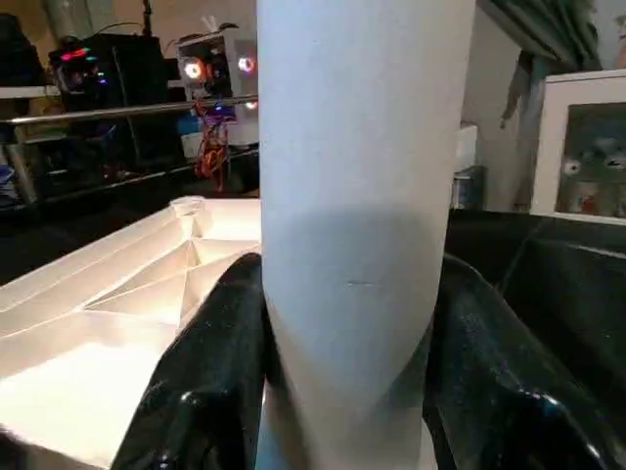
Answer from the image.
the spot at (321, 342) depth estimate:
3.3 inches
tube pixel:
(357, 195)
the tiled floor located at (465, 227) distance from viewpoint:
Tiled floor not visible
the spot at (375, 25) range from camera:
2.5 inches
